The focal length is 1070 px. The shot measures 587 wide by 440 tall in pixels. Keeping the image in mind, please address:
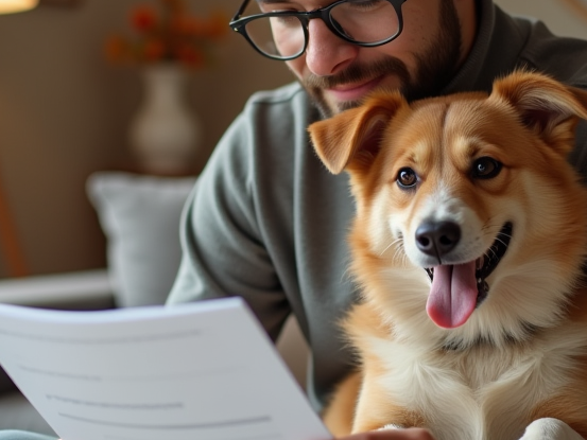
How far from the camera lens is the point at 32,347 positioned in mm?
941

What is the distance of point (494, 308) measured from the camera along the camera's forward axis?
49.1 inches

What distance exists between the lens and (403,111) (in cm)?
132

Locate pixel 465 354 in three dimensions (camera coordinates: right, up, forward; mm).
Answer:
(196, -153, 1243)

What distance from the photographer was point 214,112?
4640 mm

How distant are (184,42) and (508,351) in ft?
10.2

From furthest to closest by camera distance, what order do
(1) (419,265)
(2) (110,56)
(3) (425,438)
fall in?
1. (2) (110,56)
2. (1) (419,265)
3. (3) (425,438)

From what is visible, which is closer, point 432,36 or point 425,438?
point 425,438

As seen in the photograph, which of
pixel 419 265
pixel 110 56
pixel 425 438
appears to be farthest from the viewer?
pixel 110 56

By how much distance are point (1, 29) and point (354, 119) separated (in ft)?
9.91

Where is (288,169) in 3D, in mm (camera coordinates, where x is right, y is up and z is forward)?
(-8, 72, 1490)

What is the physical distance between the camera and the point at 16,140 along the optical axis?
161 inches

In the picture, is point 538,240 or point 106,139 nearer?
point 538,240

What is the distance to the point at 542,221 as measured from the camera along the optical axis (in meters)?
1.22

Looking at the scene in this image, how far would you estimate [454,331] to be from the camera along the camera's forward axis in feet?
4.10

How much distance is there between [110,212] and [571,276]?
64.1 inches

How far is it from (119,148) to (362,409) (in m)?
3.50

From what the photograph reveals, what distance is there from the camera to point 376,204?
131 cm

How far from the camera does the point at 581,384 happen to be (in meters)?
1.17

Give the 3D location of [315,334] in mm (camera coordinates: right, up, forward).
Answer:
(30, -158, 1497)

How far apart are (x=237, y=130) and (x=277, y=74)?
292 cm

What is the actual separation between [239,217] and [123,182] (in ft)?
4.21

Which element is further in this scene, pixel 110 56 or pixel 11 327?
pixel 110 56
